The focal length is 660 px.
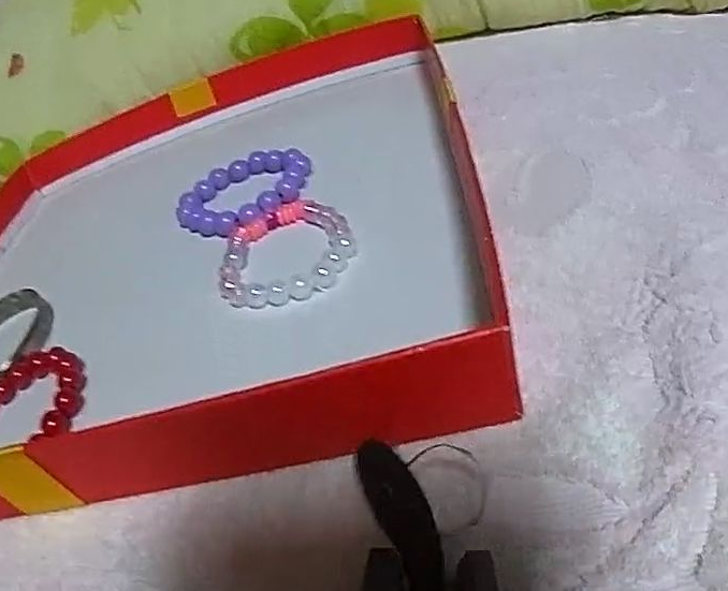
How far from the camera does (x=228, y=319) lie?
0.21 m

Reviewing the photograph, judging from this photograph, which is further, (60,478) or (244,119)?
(244,119)

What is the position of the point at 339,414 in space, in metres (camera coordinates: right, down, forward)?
(-0.006, 0.027, 0.149)

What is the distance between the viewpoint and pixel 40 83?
1.343 feet

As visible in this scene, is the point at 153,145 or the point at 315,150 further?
the point at 153,145

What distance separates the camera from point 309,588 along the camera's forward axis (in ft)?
0.44

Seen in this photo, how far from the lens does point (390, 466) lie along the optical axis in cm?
14.5

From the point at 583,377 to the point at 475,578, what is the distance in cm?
7.2

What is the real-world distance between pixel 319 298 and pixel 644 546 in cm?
12.5

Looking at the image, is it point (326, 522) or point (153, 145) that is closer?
point (326, 522)

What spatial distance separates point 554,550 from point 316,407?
61 mm

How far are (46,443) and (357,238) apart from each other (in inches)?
4.83

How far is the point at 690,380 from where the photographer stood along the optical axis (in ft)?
0.49

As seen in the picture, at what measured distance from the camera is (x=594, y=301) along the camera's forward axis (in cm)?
18.1

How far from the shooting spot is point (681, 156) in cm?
23.2

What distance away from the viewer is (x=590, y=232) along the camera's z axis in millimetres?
207

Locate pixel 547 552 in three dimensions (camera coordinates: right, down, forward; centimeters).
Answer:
(3.7, 5.2, 12.3)
